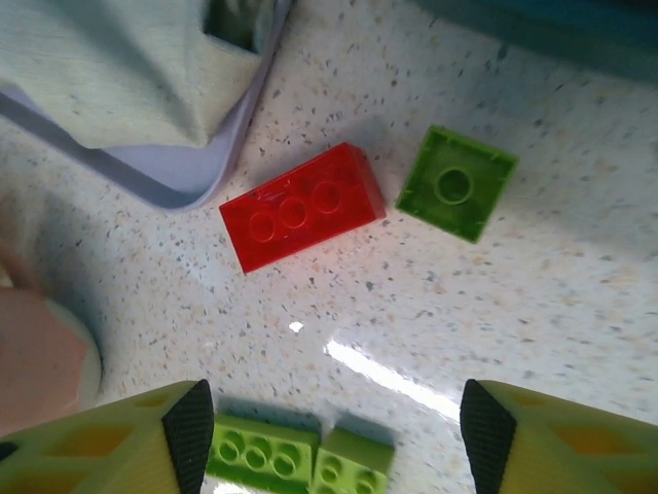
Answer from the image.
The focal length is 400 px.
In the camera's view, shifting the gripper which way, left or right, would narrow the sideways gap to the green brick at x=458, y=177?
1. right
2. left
1
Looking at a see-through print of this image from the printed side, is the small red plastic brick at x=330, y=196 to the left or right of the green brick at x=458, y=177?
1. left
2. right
1
